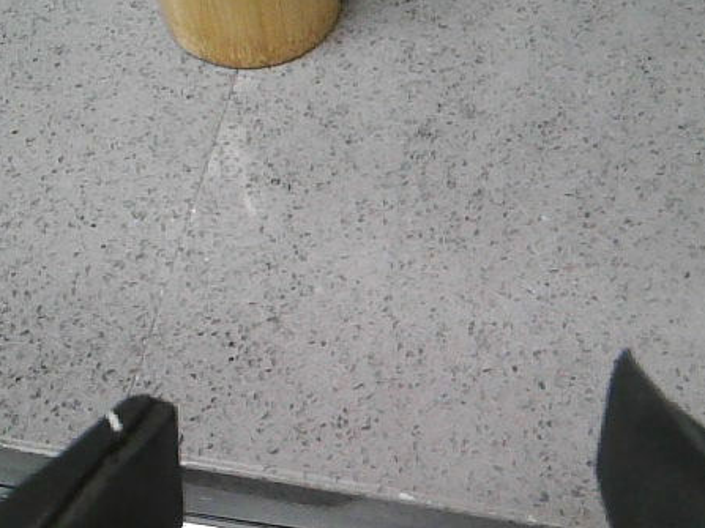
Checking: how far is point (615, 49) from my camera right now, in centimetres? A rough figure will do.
33 centimetres
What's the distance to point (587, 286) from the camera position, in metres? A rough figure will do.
0.28 metres
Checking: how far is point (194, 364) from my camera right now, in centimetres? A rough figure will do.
27 centimetres
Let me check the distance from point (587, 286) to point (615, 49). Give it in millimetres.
118 millimetres
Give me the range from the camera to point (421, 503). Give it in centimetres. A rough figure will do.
25 centimetres
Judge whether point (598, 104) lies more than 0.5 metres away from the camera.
no
